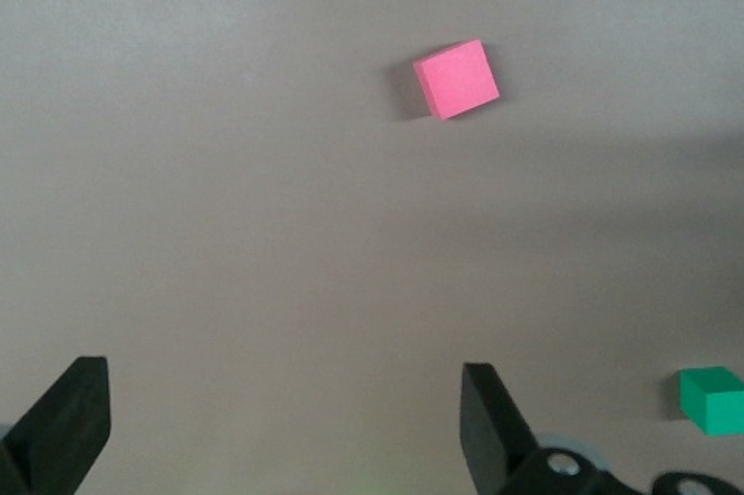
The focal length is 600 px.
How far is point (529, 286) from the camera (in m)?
0.659
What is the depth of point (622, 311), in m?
0.661
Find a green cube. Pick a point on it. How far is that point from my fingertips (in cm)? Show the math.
Where the fingertips would meet: at (285, 395), depth ≈ 16.4 cm
Green cube: at (715, 398), depth ≈ 62.5 cm
Ahead = object depth − fingertip depth = 62.5 − 16.4 = 46.1 cm
Right of the fingertips ≈ 42.3 cm
Down from the fingertips ≈ 17.9 cm
Distance = √(ahead² + right² + down²) = √(46.1² + 42.3² + 17.9²) = 65.1 cm
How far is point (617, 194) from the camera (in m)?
0.639
